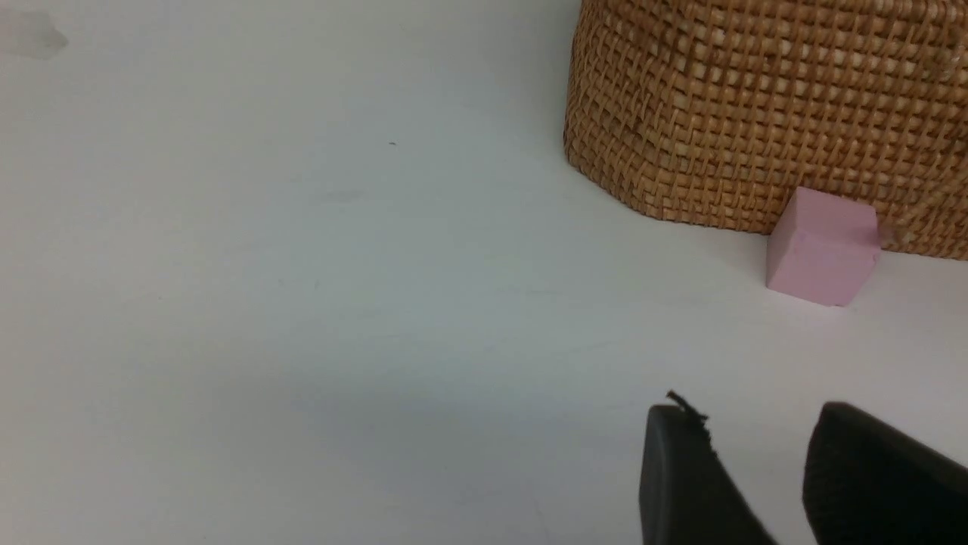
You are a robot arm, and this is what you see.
<question>2.4 centimetres of clearance, enough for the pink cube? Write 1 for yes and 0 for no.</question>
<answer>0</answer>
<question>Find the depth of the basket. No need to be exact. Tell me briefly.</question>
<answer>28 centimetres or so.</answer>
